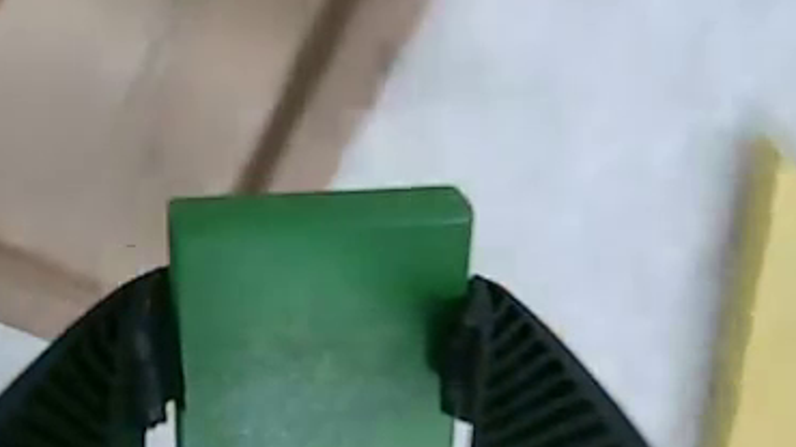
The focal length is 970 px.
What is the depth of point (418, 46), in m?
0.16
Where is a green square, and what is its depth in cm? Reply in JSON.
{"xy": [315, 297], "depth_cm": 12.3}
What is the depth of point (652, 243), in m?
0.18
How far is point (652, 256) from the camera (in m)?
0.18
